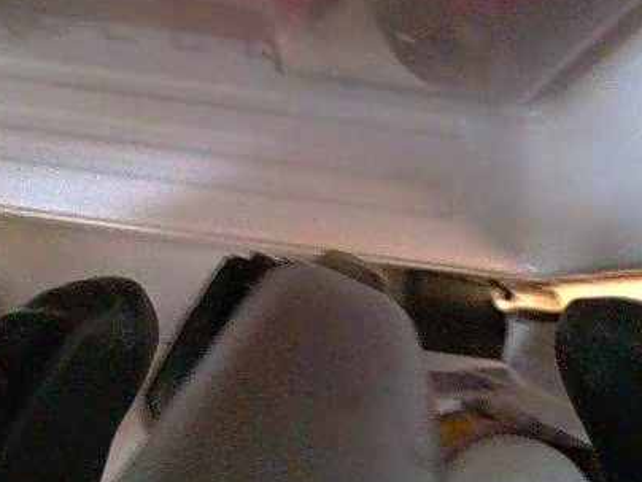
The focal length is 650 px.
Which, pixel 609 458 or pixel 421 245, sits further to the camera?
pixel 421 245

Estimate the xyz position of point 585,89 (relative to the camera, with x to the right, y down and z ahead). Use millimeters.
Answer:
(150, -85, 368)

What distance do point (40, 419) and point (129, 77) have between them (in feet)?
1.25

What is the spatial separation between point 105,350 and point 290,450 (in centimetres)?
4.0

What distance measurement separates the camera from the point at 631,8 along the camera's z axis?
1.035 ft

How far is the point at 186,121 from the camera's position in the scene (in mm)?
417

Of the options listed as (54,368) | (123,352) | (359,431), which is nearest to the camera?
(54,368)

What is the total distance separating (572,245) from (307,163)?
0.17m

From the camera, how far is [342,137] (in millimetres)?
420

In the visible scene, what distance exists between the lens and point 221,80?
411 millimetres

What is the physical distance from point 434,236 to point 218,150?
0.500 ft

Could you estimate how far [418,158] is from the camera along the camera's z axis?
42.4 centimetres

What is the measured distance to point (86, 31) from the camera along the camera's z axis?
16.20 inches

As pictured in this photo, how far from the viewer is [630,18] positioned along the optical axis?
0.32 metres

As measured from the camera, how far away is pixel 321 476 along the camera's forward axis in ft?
0.34

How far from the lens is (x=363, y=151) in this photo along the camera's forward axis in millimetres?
424

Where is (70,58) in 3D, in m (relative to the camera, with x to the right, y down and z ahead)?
(-0.160, -0.117, 0.413)

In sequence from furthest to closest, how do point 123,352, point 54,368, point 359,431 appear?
1. point 359,431
2. point 123,352
3. point 54,368

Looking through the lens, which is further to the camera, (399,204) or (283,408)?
(399,204)

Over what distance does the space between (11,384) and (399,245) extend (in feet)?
1.22

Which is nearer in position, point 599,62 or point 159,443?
point 159,443

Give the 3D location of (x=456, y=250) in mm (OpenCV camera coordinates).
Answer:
(89, 7, 425)

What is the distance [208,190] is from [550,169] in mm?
219
